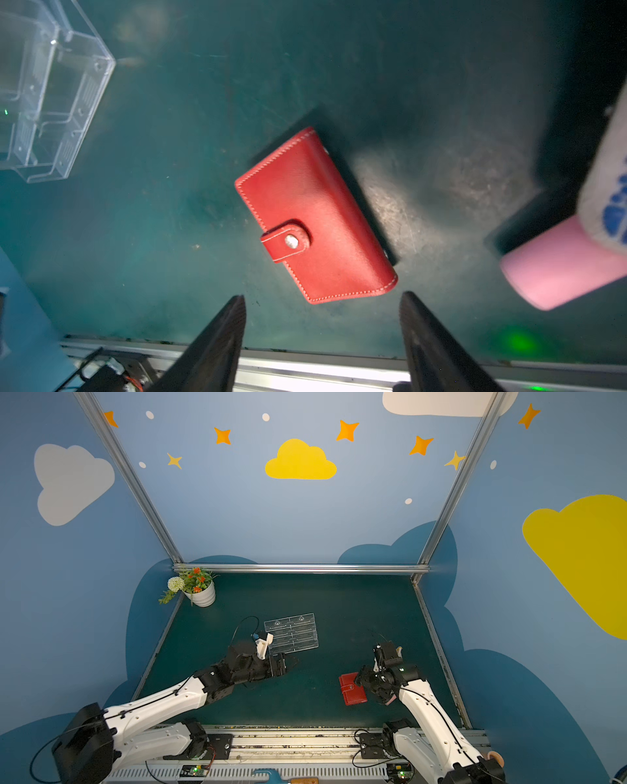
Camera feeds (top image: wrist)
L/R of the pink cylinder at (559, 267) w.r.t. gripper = right
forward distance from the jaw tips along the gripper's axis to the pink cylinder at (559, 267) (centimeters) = 0.9
